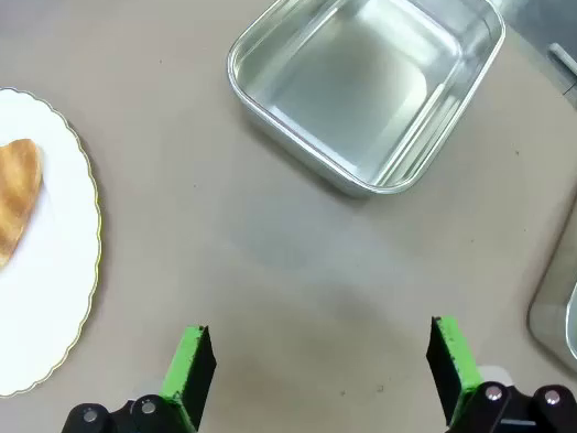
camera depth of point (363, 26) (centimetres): 28
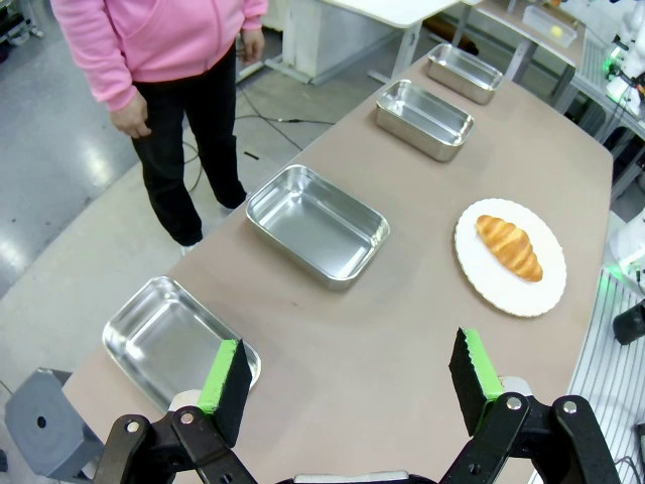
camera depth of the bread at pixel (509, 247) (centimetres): 54
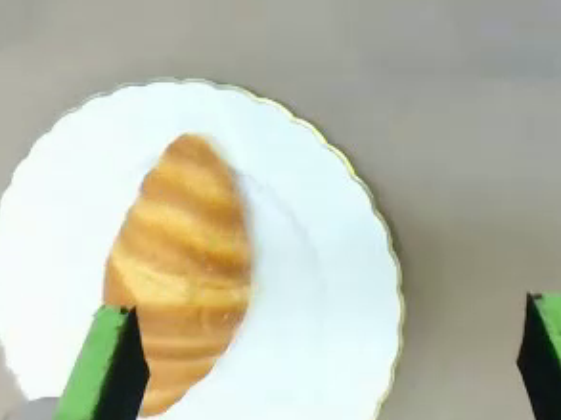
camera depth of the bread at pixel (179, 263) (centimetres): 31
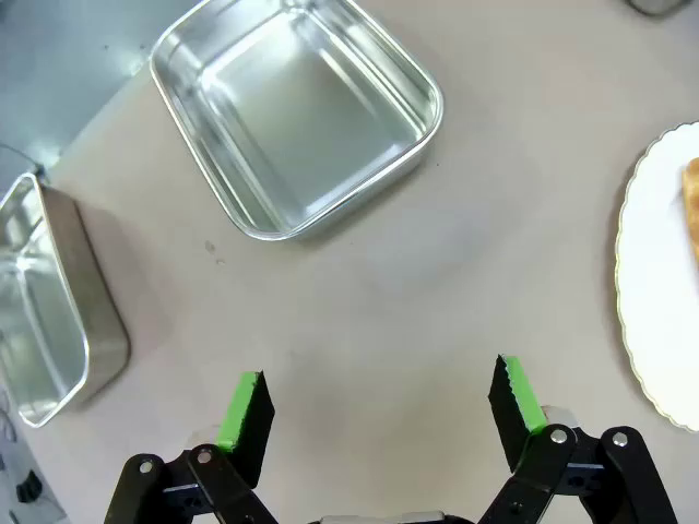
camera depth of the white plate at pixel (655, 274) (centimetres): 19
